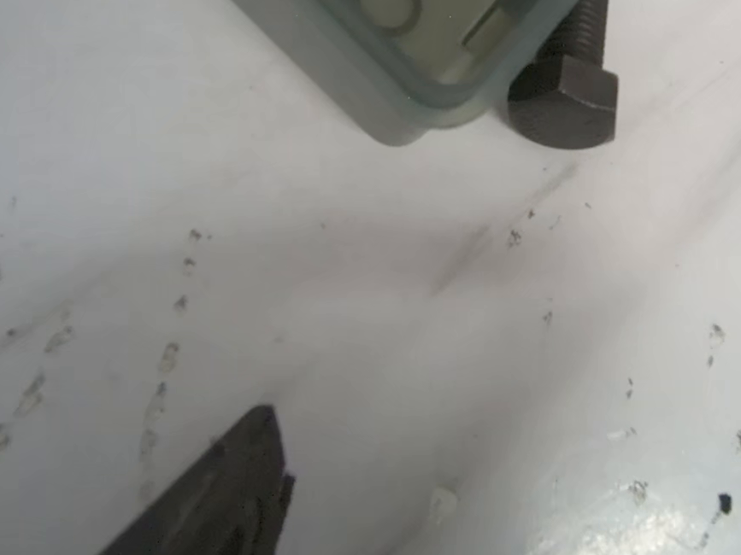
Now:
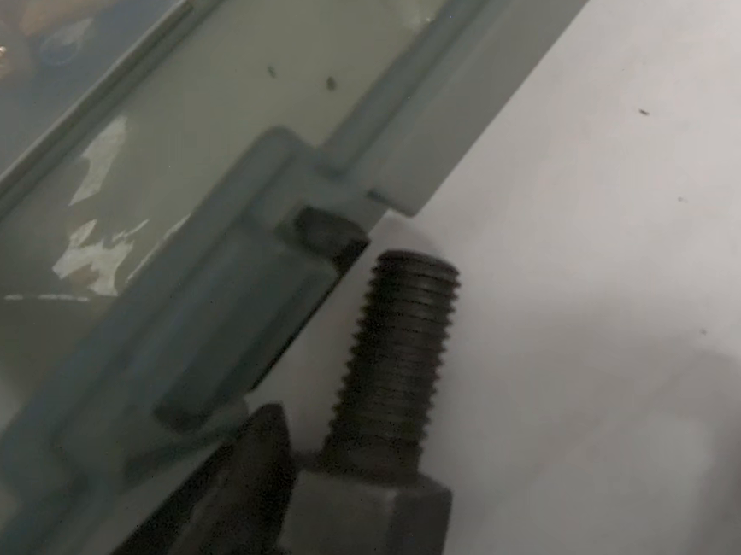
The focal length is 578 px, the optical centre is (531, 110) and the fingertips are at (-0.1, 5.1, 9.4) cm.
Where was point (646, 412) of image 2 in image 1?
[693, 100]
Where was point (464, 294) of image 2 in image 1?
out of view
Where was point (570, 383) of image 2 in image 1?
[654, 77]
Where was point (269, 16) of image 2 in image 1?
out of view
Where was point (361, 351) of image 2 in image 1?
[572, 11]
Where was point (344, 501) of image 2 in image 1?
[588, 69]
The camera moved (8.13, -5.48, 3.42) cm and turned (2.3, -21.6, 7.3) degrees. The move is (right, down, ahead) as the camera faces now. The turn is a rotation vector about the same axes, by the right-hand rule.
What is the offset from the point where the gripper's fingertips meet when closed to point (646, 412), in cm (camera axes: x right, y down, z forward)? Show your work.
In image 1: (693, 100)
Lens distortion: small
Corrected for the turn = (693, 100) rotated by (-2.3, 21.6, -7.3) degrees = (968, 83)
Disparity in y = 83 − 412 = -329 px
Pixels from centre = 83 − 110 = -27 px
Depth = (focal length × move down − pixels from centre × move ahead) / disparity = (578 × (-5.48) − (-27) × 3.42) / (-329) = (-3167.44 − (-92.34)) / (-329) = -3075.1 / (-329) = 9.3 cm
Right of the camera ≈ 1.9 cm
Down from the camera ≈ 4.6 cm
From the fingertips = (right, down, depth) − fingertips = (1.9, 4.6, 9.3) − (-0.1, 5.1, 9.4) = (2.0, -0.5, -0.1) cm
If I closed now, would that point be between the fingertips? yes
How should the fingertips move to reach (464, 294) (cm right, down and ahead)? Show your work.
In image 1: out of view, so can't triangulate
Estimated depth ≈ 10.5 cm
Right of the camera ≈ -1.2 cm
Down from the camera ≈ 3.1 cm
From the fingertips = (right, down, depth) − fingertips = (-1.2, 3.1, 10.5) − (-0.1, 5.1, 9.4) = (-1.1, -2.0, 1.1) cm
If I closed now, would that point be between the fingertips? no
